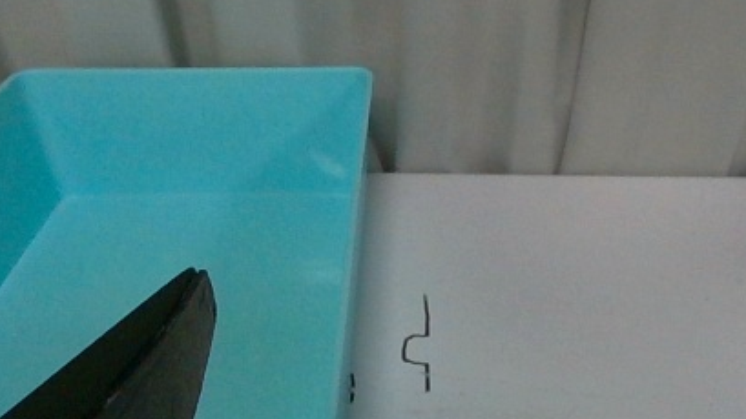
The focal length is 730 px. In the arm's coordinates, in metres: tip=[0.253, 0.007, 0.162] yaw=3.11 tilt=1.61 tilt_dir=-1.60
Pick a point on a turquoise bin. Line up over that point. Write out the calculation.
Turquoise bin: at (84, 275)
Where the gripper would land: below the image
Gap right in the image ≈ -0.225 m
Gap up in the image ≈ 0.284 m
Image right, in the arm's axes = (cos(yaw), sin(yaw)) = (cos(3.11), sin(3.11)) = (-1.000, 0.032)
Image up, in the arm's axes = (-sin(yaw), cos(yaw)) = (-0.032, -1.000)
Move = gap right * image right + gap up * image up = -0.225 * (-1.000, 0.032) + 0.284 * (-0.032, -1.000) = (0.216, -0.291) m
New position = tip + move = (0.253, 0.007) + (0.216, -0.291) = (0.469, -0.284) m
Length of the move = sqrt(0.216^2 + (-0.291)^2) = 0.362 m
Lined up to begin with (within 0.02 m)? 0.362 >= 0.02, so no
